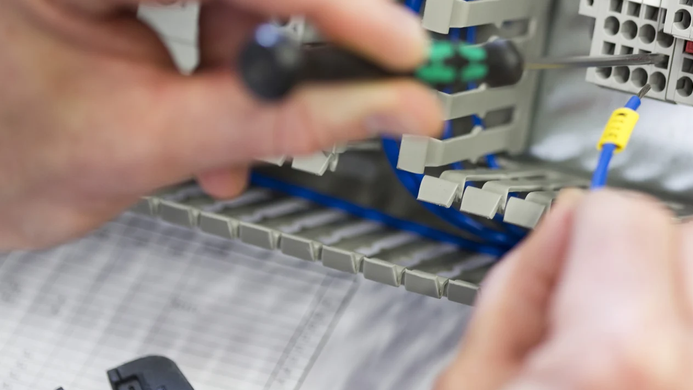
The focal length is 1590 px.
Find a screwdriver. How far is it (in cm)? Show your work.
Position in the image: (440, 68)
Edges: (238, 65), (661, 55)
Size in the image = sqrt((661 - 238)**2 + (65 - 55)**2) = 423 px
True size ~ 11.5 cm
Distance = focal length * true size / size in the image = 1590 * 11.5 / 423 = 43.2 cm
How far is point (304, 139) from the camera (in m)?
0.446
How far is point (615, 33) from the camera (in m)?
0.631
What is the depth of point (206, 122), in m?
0.447
